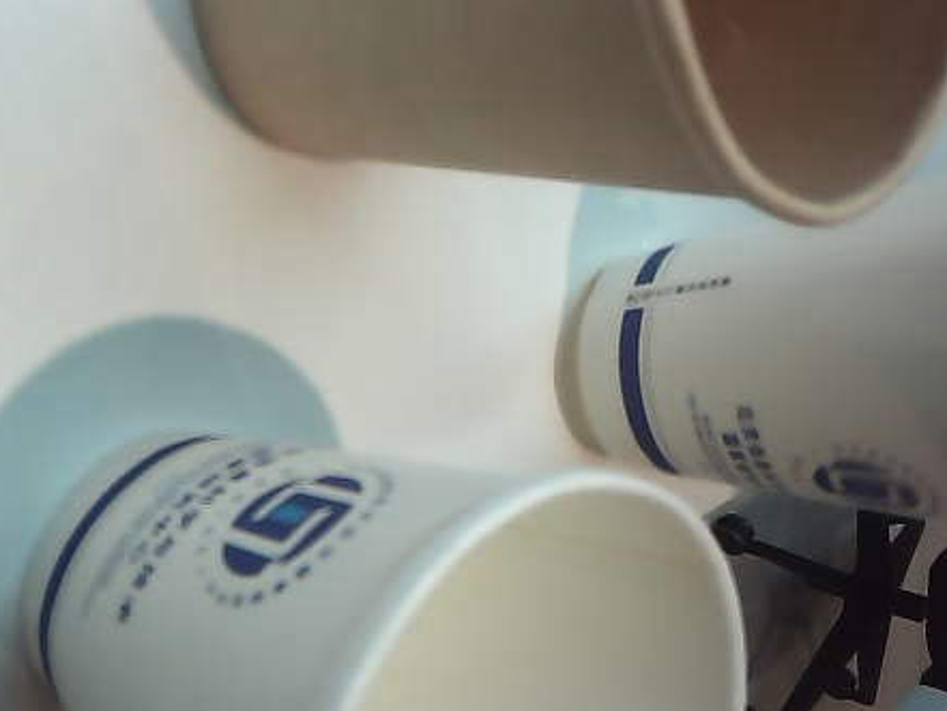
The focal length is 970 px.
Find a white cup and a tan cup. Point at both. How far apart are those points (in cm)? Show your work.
White cup: at (267, 613), depth ~ 10.3 cm
Tan cup: at (739, 37), depth ~ 14.0 cm
Difference in the image plane ~ 9.8 cm
Depth difference = 14.0 - 10.3 = 3.7 cm
Straight-line distance = sqrt(difference in the image plane**2 + depth difference**2) = sqrt(9.8**2 + 3.7**2) = 10.5 cm
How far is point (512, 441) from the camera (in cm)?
22.3
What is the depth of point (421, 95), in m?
0.123
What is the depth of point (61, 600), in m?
0.139
